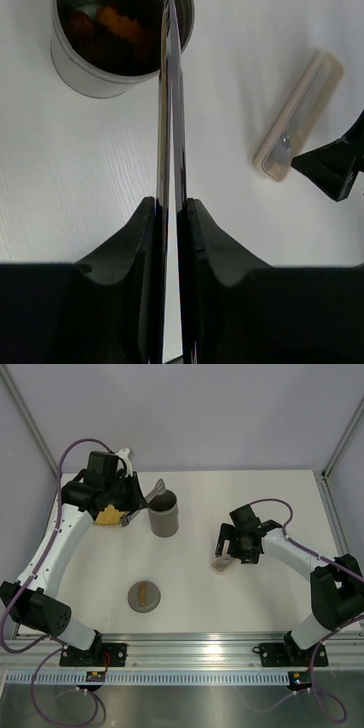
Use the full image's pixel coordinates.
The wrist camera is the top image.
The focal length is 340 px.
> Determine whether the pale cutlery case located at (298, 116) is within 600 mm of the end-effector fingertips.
yes
